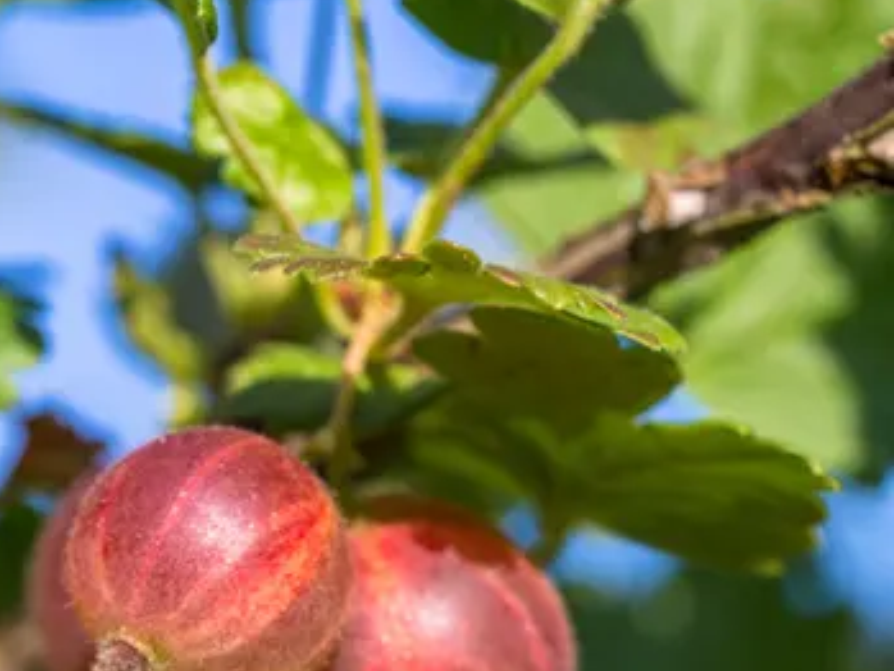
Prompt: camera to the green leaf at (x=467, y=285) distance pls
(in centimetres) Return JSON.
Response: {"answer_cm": 14.9}

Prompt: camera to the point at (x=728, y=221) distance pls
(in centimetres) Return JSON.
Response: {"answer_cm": 15.5}

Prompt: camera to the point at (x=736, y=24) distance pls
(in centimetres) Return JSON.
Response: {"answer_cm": 21.3}

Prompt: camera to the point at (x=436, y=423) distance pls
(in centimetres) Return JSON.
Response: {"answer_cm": 16.5}

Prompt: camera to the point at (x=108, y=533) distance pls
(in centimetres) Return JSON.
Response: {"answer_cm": 14.5}

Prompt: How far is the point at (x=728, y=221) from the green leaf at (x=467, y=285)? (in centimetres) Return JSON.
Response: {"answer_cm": 1.6}

